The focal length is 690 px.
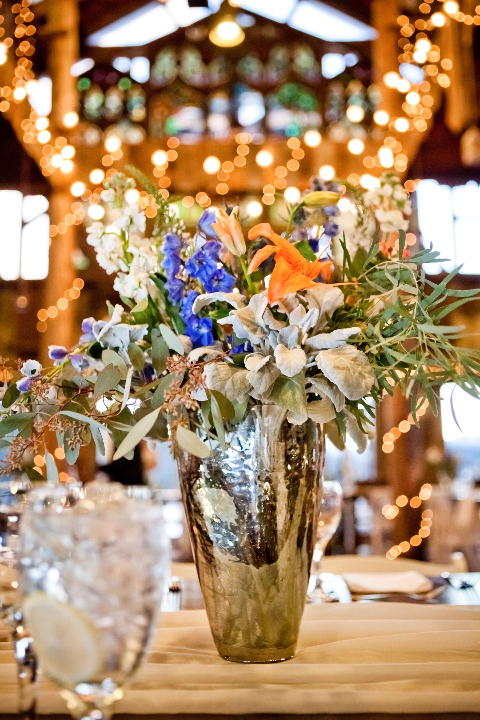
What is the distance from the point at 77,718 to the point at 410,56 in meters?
6.31

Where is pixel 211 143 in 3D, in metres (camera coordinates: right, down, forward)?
(-0.26, -2.02, 6.40)

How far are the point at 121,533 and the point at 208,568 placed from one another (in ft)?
1.00

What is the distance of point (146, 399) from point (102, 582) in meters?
0.33

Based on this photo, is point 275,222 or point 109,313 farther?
point 275,222

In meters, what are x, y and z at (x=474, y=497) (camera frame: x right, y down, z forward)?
(1.94, 1.14, 5.66)

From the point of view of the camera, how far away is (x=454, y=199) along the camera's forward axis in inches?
275

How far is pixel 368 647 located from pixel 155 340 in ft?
1.26

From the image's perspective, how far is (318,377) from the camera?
0.65m

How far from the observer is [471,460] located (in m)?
7.28

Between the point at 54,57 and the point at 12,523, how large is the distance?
6.43 m

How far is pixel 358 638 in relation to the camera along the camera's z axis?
2.37 ft

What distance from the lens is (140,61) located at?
758 cm

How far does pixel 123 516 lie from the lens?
1.32 ft

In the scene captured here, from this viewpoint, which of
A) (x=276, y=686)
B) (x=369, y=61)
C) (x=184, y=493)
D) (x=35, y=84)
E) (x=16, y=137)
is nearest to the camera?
(x=276, y=686)

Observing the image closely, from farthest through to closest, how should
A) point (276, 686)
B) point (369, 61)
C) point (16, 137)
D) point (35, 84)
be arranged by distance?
point (369, 61) → point (16, 137) → point (35, 84) → point (276, 686)

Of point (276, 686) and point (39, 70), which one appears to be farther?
point (39, 70)

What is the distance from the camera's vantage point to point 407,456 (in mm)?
6043

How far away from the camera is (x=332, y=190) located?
0.91 m

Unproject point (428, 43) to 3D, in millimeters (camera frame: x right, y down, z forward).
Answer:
(1412, -2362, 5125)

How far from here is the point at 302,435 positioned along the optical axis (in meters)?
0.69

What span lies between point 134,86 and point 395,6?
2840 millimetres

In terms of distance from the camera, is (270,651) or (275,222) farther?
(275,222)
